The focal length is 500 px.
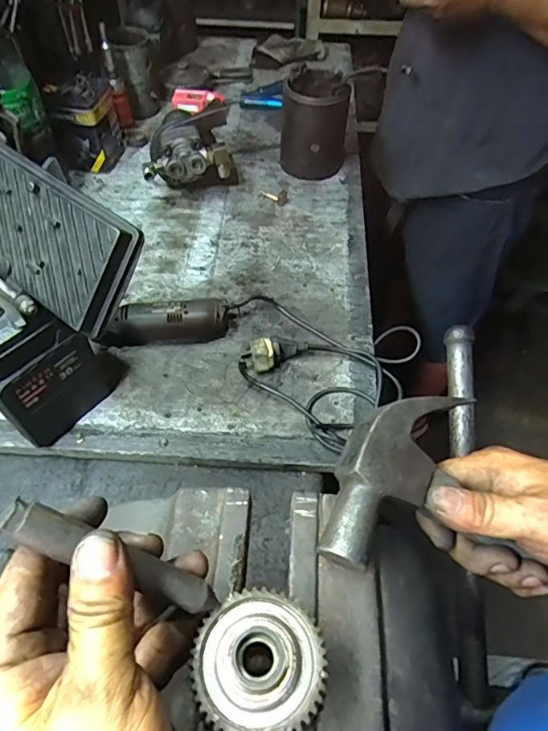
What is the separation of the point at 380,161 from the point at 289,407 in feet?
2.022

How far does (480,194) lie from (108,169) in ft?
2.196

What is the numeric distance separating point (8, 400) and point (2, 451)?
14.0cm

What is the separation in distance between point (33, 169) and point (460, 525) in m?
0.454

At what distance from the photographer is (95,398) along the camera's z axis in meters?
0.605

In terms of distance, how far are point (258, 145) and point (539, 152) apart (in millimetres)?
498

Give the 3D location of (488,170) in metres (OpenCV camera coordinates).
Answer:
(0.366, -0.333, 0.860)

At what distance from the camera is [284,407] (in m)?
0.626

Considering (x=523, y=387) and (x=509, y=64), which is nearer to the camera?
(x=509, y=64)

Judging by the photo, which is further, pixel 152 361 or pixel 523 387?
pixel 523 387

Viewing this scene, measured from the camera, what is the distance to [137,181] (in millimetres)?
893

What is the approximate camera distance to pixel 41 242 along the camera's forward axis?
0.439m

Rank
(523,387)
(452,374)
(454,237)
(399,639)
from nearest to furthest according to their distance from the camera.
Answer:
(399,639)
(452,374)
(454,237)
(523,387)

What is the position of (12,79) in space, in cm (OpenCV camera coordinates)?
(-35.8, -39.2, 68.9)

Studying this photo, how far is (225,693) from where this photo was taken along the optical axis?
0.220 metres

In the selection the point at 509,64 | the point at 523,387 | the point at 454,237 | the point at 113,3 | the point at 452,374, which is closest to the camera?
the point at 452,374

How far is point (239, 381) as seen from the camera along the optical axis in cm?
64.8

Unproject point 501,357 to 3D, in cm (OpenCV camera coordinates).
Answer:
(75.7, -2.5, 167.5)

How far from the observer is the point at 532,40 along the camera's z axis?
2.276ft

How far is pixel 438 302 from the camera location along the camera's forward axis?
1097 millimetres

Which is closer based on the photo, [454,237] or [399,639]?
[399,639]

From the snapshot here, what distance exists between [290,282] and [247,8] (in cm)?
165.0

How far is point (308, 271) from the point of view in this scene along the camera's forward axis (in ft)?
2.538
